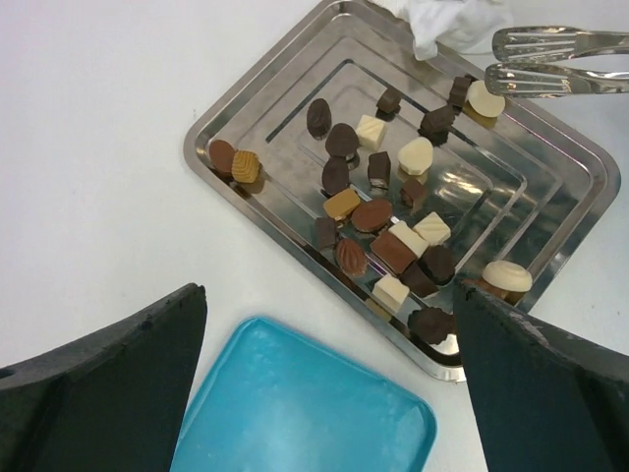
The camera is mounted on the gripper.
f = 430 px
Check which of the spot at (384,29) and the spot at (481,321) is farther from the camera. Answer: The spot at (384,29).
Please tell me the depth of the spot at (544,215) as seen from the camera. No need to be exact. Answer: 37 cm.
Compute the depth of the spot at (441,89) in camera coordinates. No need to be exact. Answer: 42 cm.
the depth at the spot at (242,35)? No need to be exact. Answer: 47 cm.
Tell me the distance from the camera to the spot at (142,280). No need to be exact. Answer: 40 cm.
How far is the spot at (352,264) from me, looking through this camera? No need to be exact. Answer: 37 cm.
